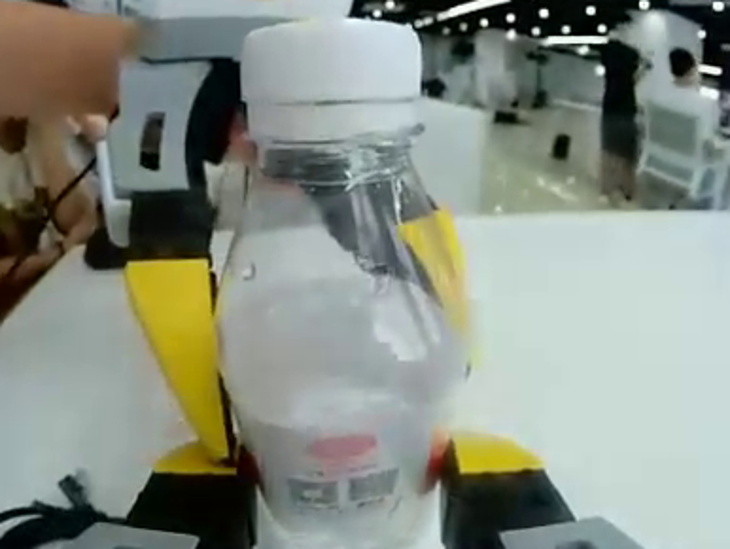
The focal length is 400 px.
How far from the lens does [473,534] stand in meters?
0.064

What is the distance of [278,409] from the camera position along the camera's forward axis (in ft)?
0.226

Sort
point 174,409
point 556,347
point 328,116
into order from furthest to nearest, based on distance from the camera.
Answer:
point 556,347, point 174,409, point 328,116

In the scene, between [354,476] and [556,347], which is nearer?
[354,476]

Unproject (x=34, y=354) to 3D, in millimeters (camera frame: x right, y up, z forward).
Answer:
(-255, -65, 230)

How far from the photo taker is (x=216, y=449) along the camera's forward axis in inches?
3.33

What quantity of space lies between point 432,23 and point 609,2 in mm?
2394

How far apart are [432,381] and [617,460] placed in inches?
6.89

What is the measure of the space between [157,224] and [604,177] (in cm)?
399.0

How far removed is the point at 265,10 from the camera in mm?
107

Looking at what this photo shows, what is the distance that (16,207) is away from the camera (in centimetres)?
51.3

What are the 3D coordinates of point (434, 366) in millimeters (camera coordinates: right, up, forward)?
(13, -17, 72)

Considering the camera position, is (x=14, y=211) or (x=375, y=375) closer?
(x=375, y=375)

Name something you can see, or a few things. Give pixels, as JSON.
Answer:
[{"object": "black cable", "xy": [16, 546]}]

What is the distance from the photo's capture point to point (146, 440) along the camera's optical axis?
0.182 m

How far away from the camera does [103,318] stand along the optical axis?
0.921ft

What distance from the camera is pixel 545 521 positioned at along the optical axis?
0.210 ft

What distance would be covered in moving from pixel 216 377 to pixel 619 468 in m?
0.201
